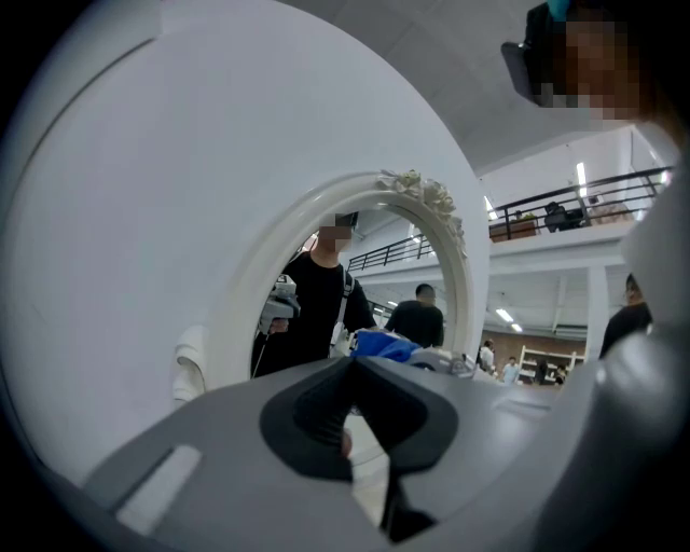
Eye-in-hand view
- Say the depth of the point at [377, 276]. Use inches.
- 151.9 in
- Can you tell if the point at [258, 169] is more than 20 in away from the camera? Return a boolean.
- false
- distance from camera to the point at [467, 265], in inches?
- 14.3 in
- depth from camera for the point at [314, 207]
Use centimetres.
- 19.5 cm
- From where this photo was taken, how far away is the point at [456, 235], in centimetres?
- 34.2 cm
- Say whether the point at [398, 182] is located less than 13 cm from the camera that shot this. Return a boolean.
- false
